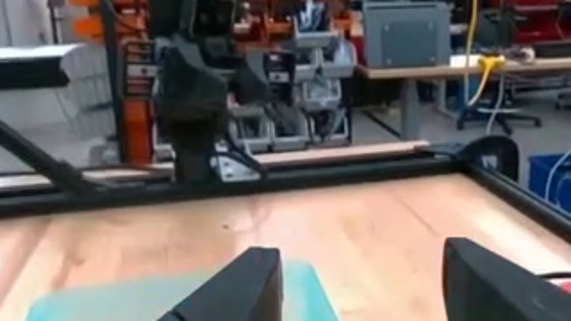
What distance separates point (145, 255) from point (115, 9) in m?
1.901

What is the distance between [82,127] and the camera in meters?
2.810

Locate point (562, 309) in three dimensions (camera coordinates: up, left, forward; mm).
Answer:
(-19, -36, 73)

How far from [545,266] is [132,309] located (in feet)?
1.171

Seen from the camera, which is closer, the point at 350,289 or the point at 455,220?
the point at 350,289

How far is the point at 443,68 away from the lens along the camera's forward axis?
222.0 centimetres

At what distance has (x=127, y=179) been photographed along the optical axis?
76.9cm

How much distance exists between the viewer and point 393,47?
221.1 centimetres

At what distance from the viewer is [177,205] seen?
2.320ft

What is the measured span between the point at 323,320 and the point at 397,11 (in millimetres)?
1977

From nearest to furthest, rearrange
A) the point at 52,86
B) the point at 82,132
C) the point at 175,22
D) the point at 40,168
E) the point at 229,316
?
the point at 229,316
the point at 175,22
the point at 40,168
the point at 82,132
the point at 52,86

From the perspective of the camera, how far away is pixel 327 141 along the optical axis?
2320mm

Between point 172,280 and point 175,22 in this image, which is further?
point 175,22

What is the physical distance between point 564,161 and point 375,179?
7.136 ft

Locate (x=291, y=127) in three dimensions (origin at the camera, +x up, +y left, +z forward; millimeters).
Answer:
(134, -28, 2346)

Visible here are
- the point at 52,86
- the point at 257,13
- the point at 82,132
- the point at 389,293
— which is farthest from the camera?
the point at 52,86

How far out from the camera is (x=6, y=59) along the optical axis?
3629 mm

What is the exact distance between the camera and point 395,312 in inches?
17.77

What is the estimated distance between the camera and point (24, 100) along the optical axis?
3760 mm

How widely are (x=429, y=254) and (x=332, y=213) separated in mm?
143

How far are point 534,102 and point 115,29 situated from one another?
2.950 meters

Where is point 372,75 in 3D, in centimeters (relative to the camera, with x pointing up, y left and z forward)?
(32.1, -33.0, 217.8)

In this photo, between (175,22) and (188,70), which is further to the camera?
(175,22)
